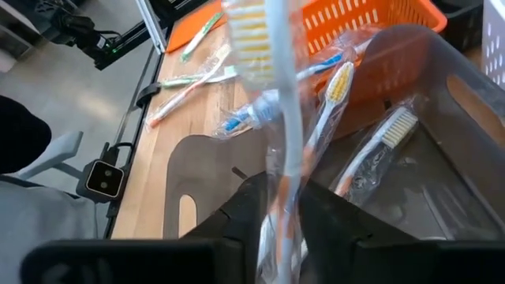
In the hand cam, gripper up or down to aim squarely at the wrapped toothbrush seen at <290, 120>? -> Up
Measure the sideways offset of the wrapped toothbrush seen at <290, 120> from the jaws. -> 3 mm to the right
